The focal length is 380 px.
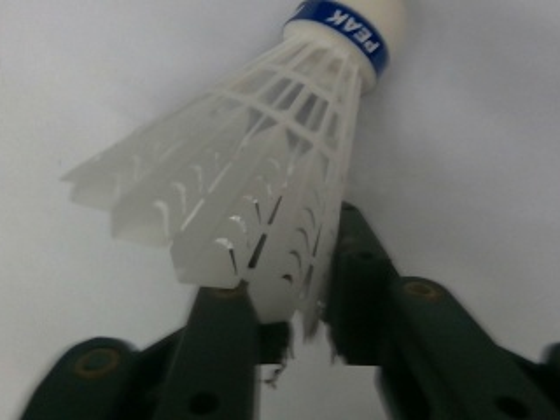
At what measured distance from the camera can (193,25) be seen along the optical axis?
103mm

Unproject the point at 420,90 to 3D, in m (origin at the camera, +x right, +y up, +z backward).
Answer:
(0.038, 0.033, -0.105)

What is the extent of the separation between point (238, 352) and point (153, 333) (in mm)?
79

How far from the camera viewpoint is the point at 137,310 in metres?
0.12

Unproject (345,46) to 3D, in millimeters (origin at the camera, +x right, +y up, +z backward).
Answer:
(12, 31, -73)

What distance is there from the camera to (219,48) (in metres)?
0.10

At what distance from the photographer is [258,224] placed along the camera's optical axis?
7.4cm

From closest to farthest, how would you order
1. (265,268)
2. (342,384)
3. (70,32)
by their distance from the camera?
(265,268) → (70,32) → (342,384)

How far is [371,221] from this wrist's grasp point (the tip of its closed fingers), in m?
0.02

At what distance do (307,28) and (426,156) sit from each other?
5.4 cm

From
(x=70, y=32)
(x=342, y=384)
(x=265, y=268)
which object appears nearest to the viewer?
(x=265, y=268)

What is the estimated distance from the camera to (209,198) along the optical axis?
0.07 m

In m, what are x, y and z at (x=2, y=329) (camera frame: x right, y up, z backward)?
(-0.096, -0.041, -0.126)

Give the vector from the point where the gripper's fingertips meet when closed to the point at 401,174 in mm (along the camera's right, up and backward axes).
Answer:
(31, 17, 2)

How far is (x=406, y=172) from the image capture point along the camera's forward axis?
110 mm

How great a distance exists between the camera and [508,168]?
0.11m

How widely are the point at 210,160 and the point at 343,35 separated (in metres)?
0.04

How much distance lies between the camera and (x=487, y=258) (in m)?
0.12

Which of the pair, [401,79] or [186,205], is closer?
[186,205]

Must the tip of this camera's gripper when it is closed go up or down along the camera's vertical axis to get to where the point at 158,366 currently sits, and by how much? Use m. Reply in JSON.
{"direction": "down", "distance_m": 0.019}

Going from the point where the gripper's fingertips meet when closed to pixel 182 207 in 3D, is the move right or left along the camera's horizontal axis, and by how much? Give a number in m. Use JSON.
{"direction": "left", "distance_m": 0.023}

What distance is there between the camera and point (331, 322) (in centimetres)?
7.6

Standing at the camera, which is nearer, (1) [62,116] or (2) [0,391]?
(1) [62,116]

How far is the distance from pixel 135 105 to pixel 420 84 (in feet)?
0.26

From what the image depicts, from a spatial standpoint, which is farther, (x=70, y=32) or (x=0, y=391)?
(x=0, y=391)

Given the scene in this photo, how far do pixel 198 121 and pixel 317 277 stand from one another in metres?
0.04

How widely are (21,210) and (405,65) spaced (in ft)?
0.40
